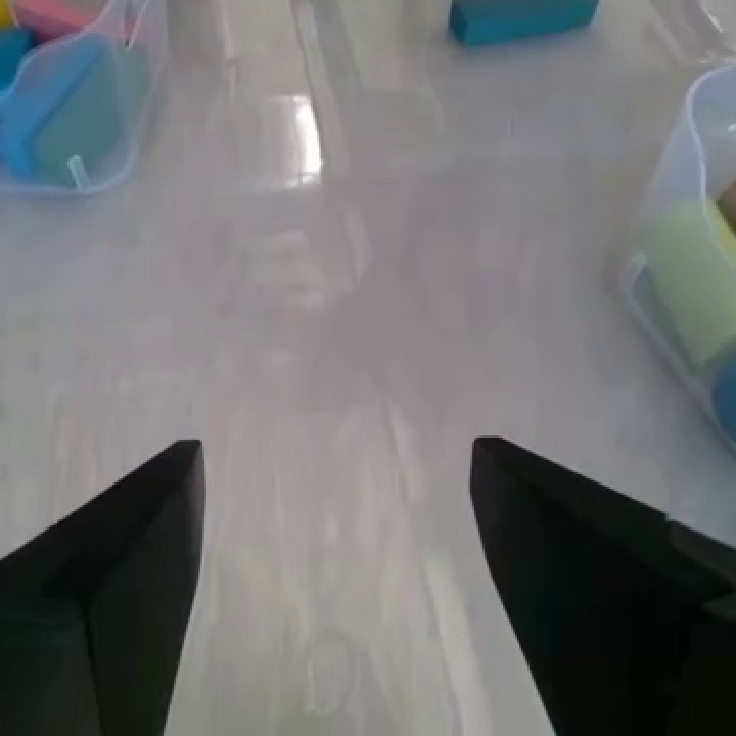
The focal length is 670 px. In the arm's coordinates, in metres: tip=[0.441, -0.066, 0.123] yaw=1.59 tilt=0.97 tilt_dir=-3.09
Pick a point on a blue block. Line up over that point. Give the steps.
Blue block: pixel (485, 29)
Where the gripper would land: (320, 651)
Gap right in the image ≈ 0.100 m
Gap up in the image ≈ 0.307 m
Image right, in the arm's axes = (cos(yaw), sin(yaw)) = (cos(1.59), sin(1.59)) = (-0.019, 1.000)
Image up, in the arm's axes = (-sin(yaw), cos(yaw)) = (-1.000, -0.019)
Move = gap right · image right + gap up · image up = 0.100 · (-0.019, 1.000) + 0.307 · (-1.000, -0.019) = (-0.309, 0.094) m
New position = tip + move = (0.441, -0.066) + (-0.309, 0.094) = (0.132, 0.028) m
Length of the move = √((-0.309)² + 0.094²) = 0.323 m
Lined up before moving (within 0.02 m)? 0.323 ≥ 0.02, so no
